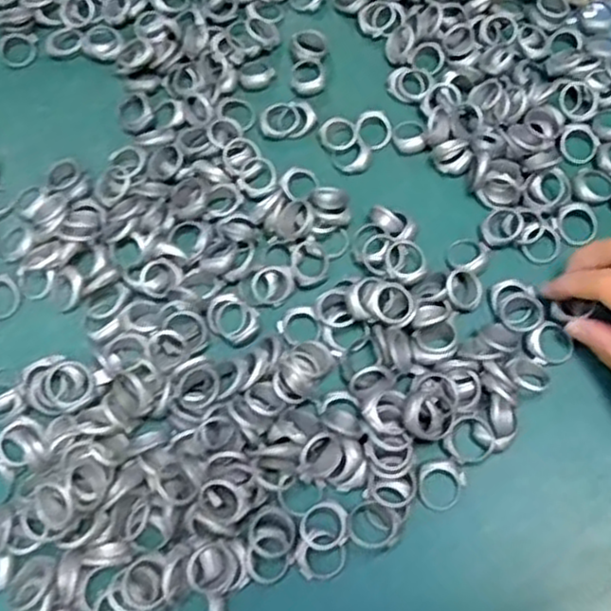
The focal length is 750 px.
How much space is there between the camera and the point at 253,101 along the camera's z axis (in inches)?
17.74

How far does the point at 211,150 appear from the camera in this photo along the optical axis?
43.3 cm

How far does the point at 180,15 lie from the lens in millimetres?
478

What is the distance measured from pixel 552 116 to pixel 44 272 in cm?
29.9

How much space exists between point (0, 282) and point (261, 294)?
145 millimetres

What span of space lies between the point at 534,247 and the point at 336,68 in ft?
0.552

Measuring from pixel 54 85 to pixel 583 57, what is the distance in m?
0.330

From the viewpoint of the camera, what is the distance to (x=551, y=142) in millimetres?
408

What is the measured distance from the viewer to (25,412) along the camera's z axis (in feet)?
1.295

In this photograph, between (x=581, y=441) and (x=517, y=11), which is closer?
(x=581, y=441)

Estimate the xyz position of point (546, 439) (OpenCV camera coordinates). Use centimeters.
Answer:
(11.6, 6.4, 36.1)

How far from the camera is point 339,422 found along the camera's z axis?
0.368 m

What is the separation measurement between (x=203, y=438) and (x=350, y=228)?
0.446 feet

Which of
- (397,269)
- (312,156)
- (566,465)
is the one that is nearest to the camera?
(566,465)

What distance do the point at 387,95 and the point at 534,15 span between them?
0.356 feet

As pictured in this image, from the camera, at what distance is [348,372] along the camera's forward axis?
0.384 meters

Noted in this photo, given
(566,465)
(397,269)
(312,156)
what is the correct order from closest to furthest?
(566,465), (397,269), (312,156)

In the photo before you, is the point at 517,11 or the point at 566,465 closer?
the point at 566,465

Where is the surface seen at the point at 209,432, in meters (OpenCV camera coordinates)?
(-0.045, 0.060, 0.373)

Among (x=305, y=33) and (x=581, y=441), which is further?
(x=305, y=33)

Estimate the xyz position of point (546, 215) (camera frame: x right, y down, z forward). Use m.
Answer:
(0.130, -0.048, 0.394)

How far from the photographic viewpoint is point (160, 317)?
0.401 metres

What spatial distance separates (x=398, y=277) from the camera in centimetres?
38.7
